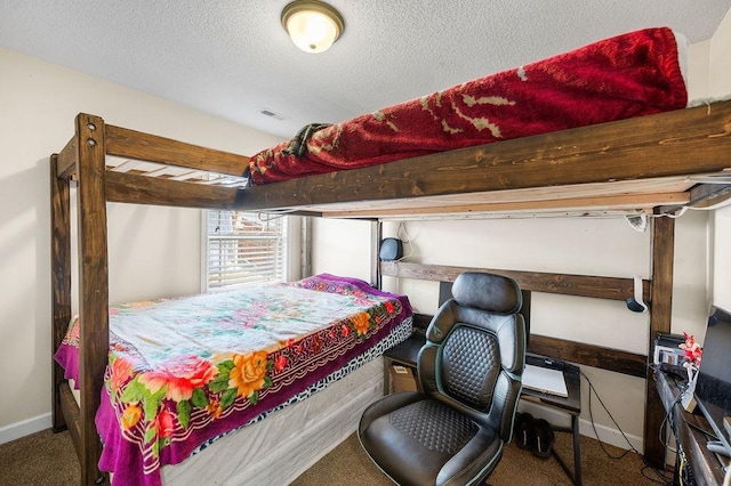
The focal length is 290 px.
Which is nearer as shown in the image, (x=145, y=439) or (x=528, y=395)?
(x=145, y=439)

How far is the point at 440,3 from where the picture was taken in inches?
58.9

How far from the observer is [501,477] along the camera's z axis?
5.91ft

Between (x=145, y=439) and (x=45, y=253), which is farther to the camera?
(x=45, y=253)

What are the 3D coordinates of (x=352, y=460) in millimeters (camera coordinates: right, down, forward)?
(-86, 1422, 1927)

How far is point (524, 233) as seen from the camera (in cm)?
238

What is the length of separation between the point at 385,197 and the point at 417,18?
45.8 inches

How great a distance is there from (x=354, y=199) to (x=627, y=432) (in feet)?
8.25

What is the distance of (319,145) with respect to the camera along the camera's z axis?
4.18ft

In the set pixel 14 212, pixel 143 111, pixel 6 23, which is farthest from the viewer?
pixel 143 111

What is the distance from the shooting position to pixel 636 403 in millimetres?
2008

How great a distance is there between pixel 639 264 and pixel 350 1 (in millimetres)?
2404

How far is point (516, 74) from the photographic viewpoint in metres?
0.77

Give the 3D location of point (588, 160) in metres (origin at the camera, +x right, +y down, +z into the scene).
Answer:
(0.56, -0.21, 0.73)

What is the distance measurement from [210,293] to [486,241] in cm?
272

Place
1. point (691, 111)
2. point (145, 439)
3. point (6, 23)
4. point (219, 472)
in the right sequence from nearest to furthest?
1. point (691, 111)
2. point (145, 439)
3. point (219, 472)
4. point (6, 23)

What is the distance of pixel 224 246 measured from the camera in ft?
10.8

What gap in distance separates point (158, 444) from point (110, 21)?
220cm

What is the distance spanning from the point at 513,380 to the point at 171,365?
1611 mm

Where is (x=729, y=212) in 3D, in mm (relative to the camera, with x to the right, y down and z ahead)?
(1838, -153, 1490)

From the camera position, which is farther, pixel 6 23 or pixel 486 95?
pixel 6 23

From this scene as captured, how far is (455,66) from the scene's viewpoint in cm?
206

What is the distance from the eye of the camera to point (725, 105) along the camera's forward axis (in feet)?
1.99
